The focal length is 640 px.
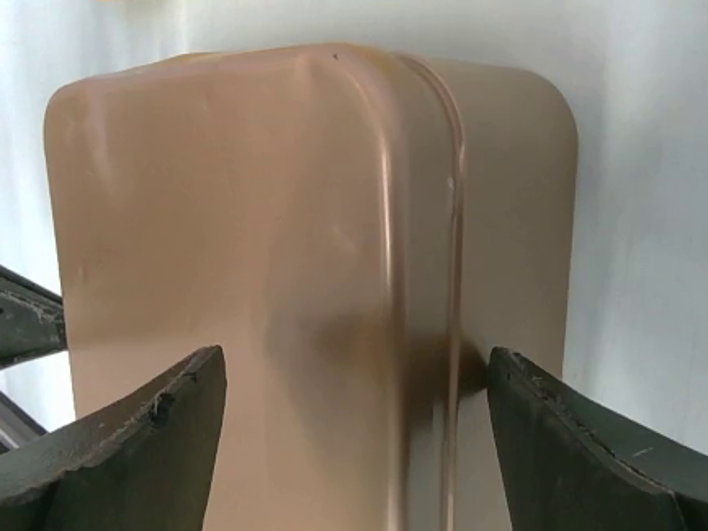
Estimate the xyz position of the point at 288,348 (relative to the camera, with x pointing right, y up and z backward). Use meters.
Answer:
(-0.015, -0.020, -0.150)

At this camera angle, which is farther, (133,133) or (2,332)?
(2,332)

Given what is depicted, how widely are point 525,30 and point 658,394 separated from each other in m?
0.10

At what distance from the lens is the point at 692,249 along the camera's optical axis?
0.15m

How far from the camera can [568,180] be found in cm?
16.1

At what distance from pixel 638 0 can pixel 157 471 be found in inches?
5.69

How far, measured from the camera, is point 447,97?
12.7cm

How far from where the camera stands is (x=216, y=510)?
0.19 meters

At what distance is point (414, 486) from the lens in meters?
0.13

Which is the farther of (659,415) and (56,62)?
(56,62)

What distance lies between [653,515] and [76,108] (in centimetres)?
21.2

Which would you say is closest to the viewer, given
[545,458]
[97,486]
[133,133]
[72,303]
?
[97,486]

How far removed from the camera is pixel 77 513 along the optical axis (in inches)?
2.91

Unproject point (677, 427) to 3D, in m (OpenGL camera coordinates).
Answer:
(0.081, -0.041, -0.157)

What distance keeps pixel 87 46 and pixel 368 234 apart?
28.4cm

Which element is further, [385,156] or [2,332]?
[2,332]

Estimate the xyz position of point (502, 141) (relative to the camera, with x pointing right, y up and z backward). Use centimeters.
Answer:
(3.1, 2.6, -13.6)

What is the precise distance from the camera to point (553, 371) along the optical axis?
0.17m

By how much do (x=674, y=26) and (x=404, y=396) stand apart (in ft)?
0.34

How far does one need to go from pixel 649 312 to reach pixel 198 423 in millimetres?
111

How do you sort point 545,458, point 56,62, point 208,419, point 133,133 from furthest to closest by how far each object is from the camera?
point 56,62
point 133,133
point 208,419
point 545,458

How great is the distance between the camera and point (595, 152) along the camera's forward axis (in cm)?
16.2

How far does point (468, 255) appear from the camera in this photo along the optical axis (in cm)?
13.3
